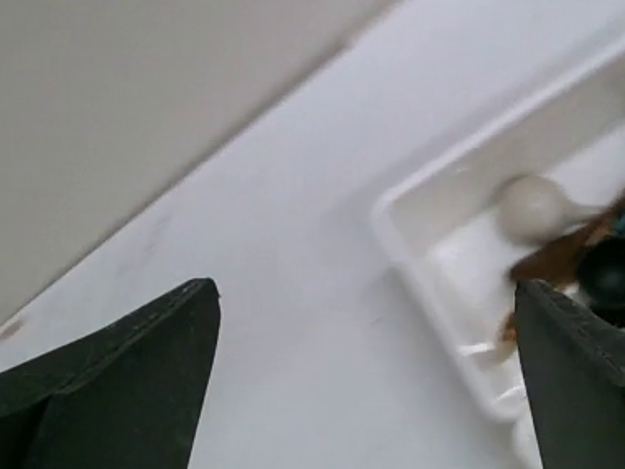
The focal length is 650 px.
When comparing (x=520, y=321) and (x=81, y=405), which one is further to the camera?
(x=520, y=321)

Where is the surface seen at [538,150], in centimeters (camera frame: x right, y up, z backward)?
(14.3, 5.3, -39.4)

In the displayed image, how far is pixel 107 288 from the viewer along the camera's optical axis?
54.4 centimetres

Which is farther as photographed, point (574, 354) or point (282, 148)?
point (282, 148)

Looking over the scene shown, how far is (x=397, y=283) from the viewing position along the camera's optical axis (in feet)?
1.479

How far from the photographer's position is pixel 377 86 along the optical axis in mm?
496

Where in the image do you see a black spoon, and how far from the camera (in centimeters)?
(620,272), 36.7 centimeters

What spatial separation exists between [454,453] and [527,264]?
0.130 meters

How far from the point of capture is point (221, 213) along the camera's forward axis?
521 millimetres

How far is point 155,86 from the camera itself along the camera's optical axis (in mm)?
451

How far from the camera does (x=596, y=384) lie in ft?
0.290

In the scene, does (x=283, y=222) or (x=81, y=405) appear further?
(x=283, y=222)

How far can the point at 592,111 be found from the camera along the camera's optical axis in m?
0.384

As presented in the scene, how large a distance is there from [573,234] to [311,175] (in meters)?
0.200

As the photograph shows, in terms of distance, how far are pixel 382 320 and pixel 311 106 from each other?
7.12 inches

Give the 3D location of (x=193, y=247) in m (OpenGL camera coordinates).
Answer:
(-0.093, -0.010, -0.522)

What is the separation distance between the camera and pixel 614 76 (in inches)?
14.14

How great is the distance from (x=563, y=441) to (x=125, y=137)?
1.383 feet
